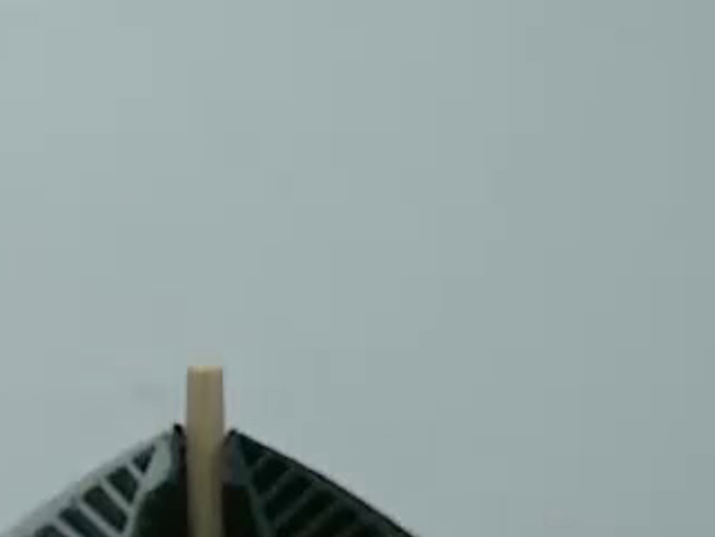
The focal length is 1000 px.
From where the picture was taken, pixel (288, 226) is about 47.9 centimetres away.
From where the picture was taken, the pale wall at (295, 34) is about 49.8 centimetres away.
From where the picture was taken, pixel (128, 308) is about 45.3 centimetres away.
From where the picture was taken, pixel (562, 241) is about 51.1 centimetres away.
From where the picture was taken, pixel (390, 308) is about 48.3 centimetres away.
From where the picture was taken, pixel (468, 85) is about 51.4 centimetres away.
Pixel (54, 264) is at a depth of 44.9 centimetres.
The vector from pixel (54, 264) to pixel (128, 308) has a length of 3.9 centimetres.
